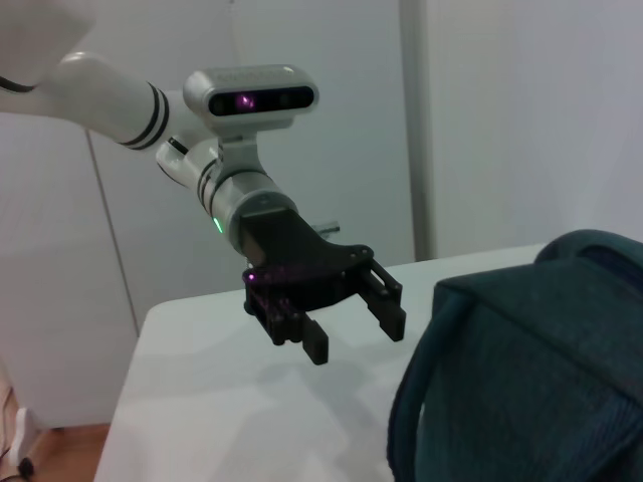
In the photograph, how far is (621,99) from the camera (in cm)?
69.5

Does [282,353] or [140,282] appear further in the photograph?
[140,282]

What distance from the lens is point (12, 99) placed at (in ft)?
1.539

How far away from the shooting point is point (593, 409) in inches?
9.38

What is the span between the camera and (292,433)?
52.1 centimetres

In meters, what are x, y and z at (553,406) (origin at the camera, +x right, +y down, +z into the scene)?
(0.093, 0.067, 0.253)

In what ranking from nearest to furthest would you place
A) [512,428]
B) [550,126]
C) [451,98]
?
1. [512,428]
2. [550,126]
3. [451,98]

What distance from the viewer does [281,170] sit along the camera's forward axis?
4.605ft

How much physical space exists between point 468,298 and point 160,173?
1.189m

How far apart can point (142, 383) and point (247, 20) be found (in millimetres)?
912

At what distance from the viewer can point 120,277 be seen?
147.6 centimetres

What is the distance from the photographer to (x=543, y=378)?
0.858 feet

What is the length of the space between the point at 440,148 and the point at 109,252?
2.646 ft

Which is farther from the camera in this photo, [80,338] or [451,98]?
[80,338]

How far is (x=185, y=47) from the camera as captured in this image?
4.311 feet

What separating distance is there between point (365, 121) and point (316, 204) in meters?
0.224

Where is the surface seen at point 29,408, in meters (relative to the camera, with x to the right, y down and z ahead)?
(-0.772, 0.427, 1.588)

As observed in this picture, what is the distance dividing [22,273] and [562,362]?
4.787ft

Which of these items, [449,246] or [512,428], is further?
[449,246]

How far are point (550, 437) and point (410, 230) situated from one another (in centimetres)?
121.0

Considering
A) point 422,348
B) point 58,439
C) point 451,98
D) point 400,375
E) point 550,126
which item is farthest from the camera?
point 58,439

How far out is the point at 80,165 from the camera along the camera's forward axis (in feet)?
4.515

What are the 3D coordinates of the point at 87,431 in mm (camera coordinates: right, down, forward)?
(-636, 497, 1624)
